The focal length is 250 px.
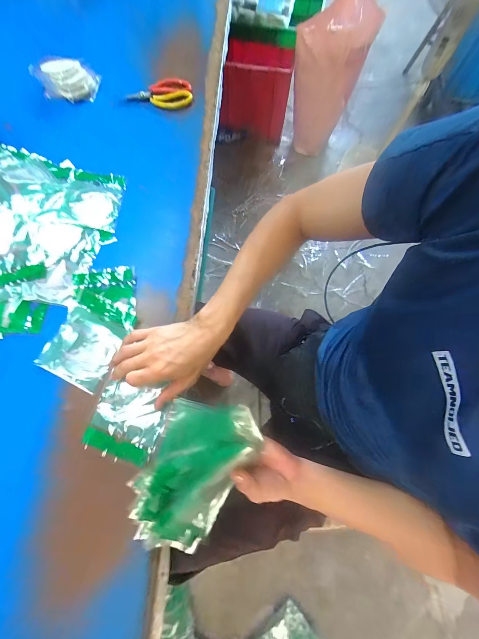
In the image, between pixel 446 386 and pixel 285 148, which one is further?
pixel 285 148

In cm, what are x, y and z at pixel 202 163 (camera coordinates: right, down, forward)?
(-8.2, -34.1, 53.5)

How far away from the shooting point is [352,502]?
356 millimetres

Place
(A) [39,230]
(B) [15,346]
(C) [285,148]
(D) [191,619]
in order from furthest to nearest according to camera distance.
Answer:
(C) [285,148] > (D) [191,619] > (A) [39,230] > (B) [15,346]

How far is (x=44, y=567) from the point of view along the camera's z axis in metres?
0.427

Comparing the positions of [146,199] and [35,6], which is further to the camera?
[35,6]

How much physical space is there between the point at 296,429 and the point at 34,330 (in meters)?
0.508

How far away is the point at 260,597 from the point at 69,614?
0.802 meters

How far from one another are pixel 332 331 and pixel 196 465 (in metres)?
0.347

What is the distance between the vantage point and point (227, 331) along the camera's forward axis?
1.181 ft

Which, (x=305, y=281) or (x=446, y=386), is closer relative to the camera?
(x=446, y=386)

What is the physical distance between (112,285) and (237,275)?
0.738 feet

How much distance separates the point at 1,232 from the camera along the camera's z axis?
0.443 metres

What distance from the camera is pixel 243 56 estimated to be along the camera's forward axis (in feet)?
6.054

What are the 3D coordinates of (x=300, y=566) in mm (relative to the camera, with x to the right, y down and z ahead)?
(226, 926, 951)

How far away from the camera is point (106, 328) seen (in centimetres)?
40.4

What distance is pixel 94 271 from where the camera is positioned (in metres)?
0.434

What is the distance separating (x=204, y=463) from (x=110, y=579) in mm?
417

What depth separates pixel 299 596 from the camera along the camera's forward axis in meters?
0.910

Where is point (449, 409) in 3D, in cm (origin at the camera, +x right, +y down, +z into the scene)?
(18.5, 7.9, 22.1)

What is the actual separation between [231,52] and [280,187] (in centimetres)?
135.0

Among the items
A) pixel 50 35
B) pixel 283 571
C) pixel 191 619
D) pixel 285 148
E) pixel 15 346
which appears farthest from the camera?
pixel 285 148

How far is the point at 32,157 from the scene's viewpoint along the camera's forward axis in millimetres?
523
